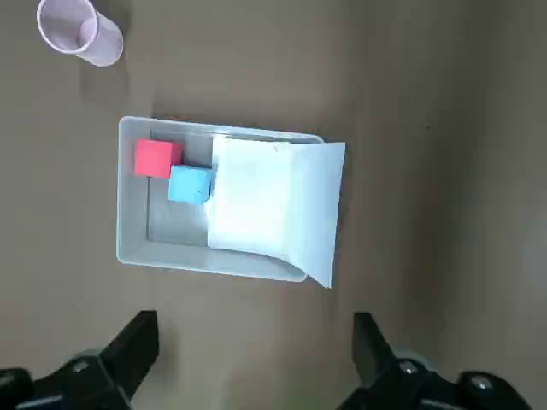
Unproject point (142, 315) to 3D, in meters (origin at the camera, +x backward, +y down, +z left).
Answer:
(-0.134, 0.043, 0.054)

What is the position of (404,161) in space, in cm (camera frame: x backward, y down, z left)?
(-61.8, -9.0, -24.2)

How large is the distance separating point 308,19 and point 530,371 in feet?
2.733

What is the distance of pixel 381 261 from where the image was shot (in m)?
0.652

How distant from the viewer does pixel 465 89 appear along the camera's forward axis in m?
0.593

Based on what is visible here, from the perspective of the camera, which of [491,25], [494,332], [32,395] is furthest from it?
[494,332]

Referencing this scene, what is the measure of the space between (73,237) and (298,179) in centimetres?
45.9

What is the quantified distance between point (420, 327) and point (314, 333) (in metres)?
0.218

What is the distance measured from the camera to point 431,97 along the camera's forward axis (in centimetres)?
59.7

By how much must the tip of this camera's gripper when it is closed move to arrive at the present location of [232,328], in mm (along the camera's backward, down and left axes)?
(-526, 194, 78)

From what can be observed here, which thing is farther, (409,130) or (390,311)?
(390,311)

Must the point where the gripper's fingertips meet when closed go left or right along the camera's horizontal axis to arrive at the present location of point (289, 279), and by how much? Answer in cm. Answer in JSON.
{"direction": "right", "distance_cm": 3.2}

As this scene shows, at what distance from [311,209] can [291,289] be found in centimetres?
19.6

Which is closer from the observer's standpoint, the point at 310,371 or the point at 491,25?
the point at 491,25

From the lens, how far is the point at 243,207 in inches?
25.05

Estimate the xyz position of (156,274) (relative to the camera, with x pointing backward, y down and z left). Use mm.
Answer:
(-664, 130, 237)

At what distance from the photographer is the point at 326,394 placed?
70.6 cm

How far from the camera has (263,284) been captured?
2.180 ft

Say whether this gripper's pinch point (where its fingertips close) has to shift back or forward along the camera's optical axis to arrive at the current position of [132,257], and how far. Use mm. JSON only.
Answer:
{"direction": "forward", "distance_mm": 413}

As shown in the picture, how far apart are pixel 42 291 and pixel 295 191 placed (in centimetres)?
55.6

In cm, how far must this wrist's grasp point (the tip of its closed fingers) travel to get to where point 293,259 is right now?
45.6

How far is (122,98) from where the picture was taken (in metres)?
0.605

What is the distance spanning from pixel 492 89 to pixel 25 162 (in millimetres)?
879

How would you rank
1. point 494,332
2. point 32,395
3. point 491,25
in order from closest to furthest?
point 32,395 < point 491,25 < point 494,332

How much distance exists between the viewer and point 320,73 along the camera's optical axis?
0.593 meters

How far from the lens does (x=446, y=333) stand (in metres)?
0.678

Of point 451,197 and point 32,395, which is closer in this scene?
point 32,395
